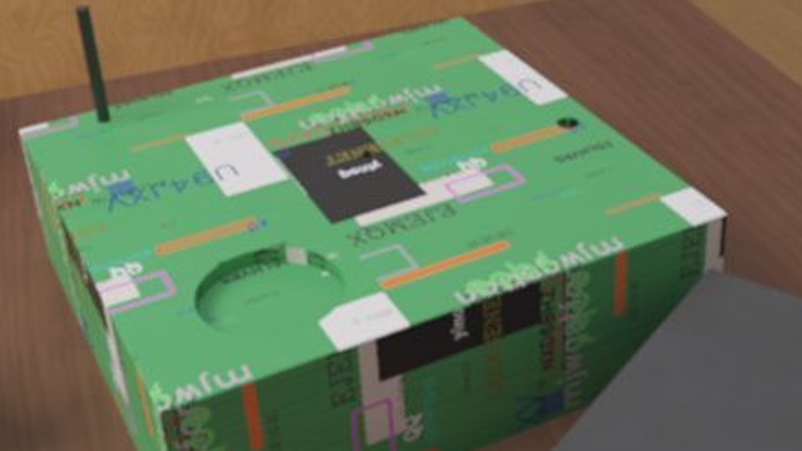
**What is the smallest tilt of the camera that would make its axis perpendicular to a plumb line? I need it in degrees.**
~34 degrees

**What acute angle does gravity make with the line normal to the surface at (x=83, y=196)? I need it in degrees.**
~0 degrees

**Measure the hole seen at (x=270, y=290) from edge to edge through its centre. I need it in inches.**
~1.8 inches

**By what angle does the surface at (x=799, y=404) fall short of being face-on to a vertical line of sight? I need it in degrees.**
~0 degrees

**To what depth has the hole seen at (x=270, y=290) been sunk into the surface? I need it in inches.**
~0.2 inches

